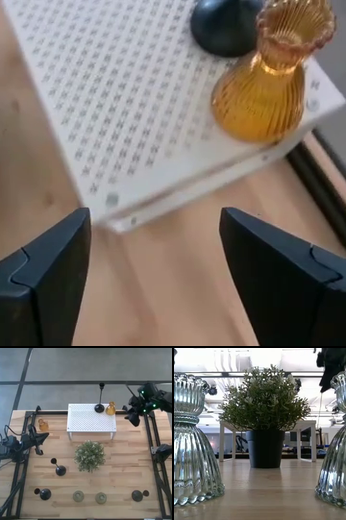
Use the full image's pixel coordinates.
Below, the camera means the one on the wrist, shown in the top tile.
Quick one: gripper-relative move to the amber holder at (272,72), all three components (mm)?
right 80 mm; up 45 mm; forward 115 mm
